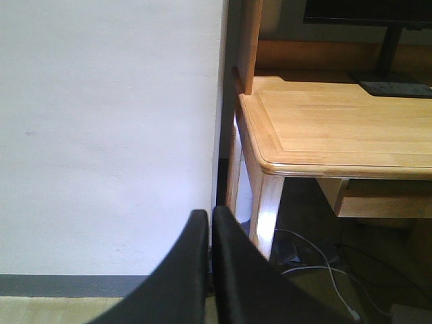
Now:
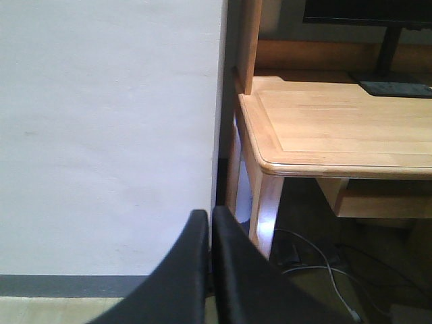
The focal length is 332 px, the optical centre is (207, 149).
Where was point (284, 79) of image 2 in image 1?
[284, 80]
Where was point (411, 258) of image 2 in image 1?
[411, 258]
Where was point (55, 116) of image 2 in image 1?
[55, 116]
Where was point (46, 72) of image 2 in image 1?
[47, 72]
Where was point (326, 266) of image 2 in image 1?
[326, 266]
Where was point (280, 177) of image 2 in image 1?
[280, 177]
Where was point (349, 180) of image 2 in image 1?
[350, 180]
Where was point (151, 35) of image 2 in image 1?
[152, 35]
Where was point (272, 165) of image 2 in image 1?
[272, 165]
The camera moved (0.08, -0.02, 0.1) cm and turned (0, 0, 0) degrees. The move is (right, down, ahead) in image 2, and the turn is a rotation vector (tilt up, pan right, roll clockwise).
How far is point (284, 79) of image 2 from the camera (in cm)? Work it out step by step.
Match in image 1: (284, 80)
Lens distortion: small
Corrected for the turn = (284, 80) rotated by (0, 0, 0) degrees = (284, 80)
Parallax in y = 80 - 79 = 1 px, too small to triangulate
Estimated depth ~ 89.1 cm
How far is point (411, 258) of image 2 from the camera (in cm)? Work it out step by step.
Match in image 1: (411, 258)
Lens distortion: small
Corrected for the turn = (411, 258) rotated by (0, 0, 0) degrees = (411, 258)
Parallax in x = 411 - 411 = 0 px, too small to triangulate
Estimated depth ~ 135.7 cm
